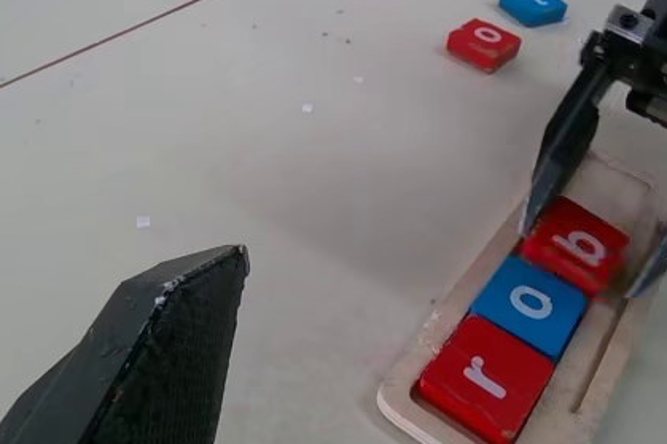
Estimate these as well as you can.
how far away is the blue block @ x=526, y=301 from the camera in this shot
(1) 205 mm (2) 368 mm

1

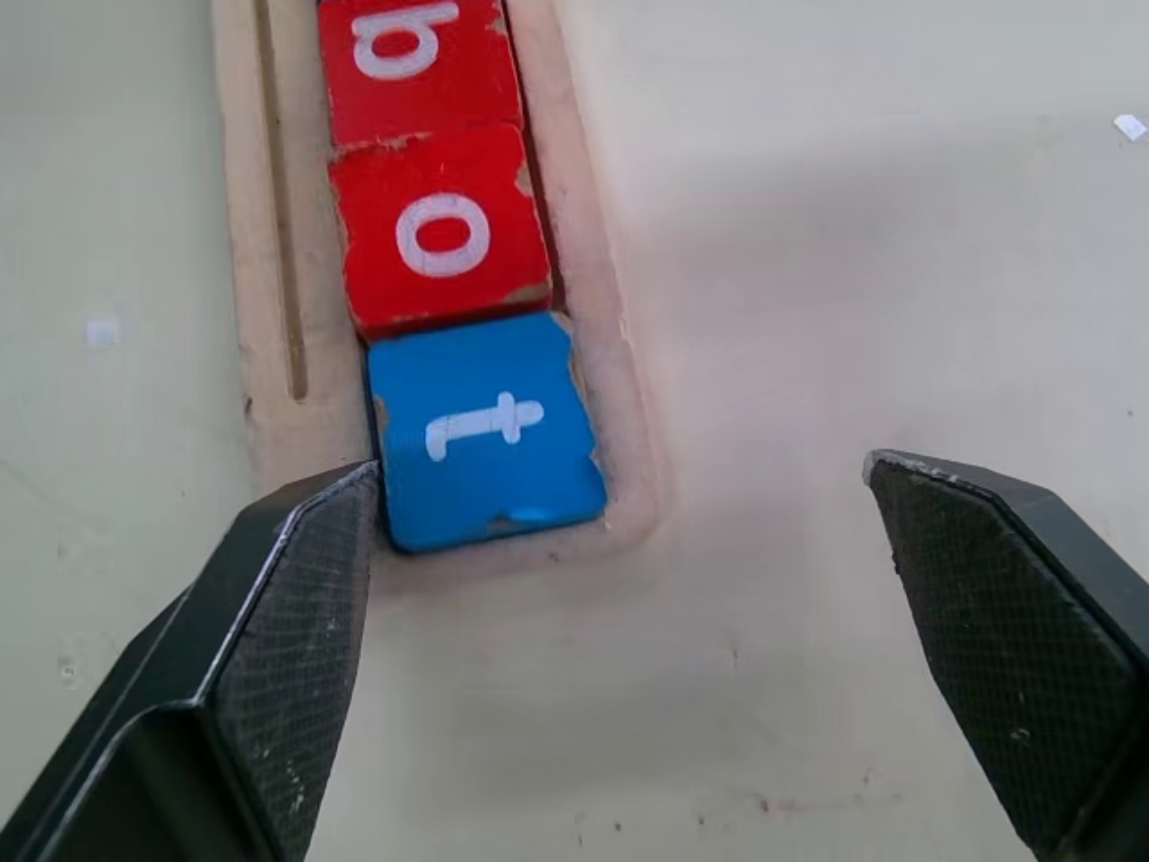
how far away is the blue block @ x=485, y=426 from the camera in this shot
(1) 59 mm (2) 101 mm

2

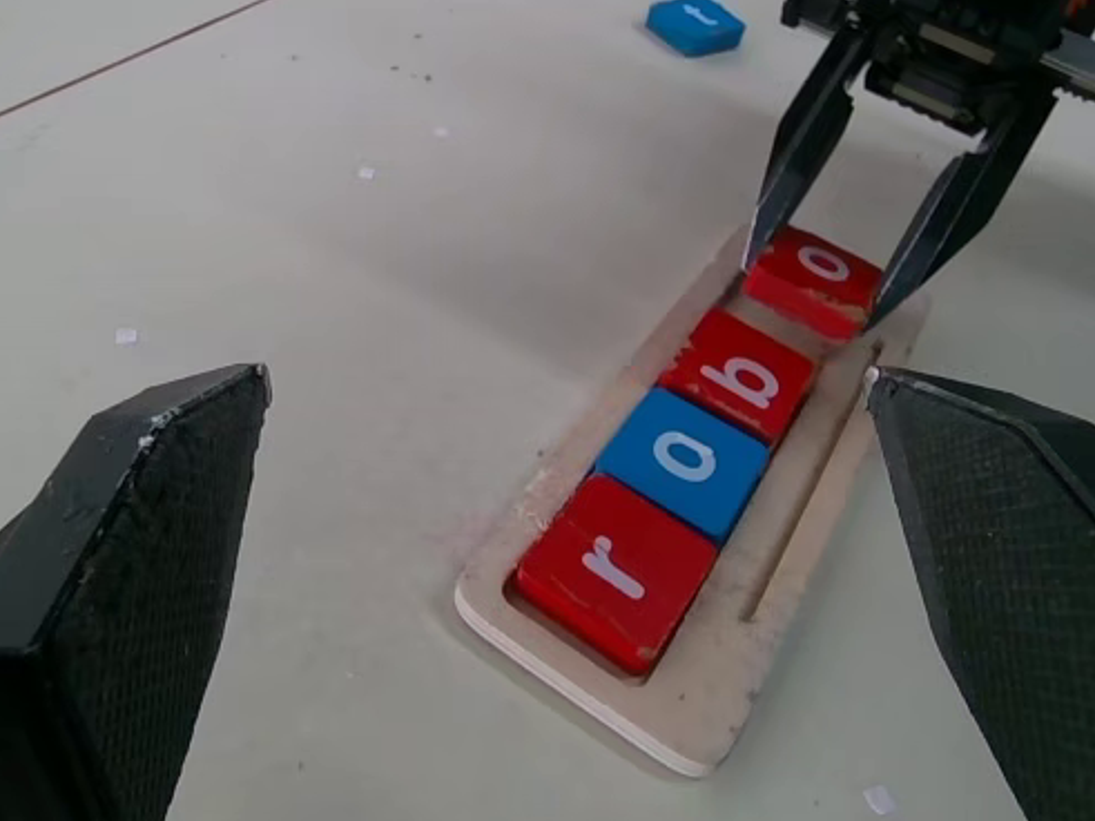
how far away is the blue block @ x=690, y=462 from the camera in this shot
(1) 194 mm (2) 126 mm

1

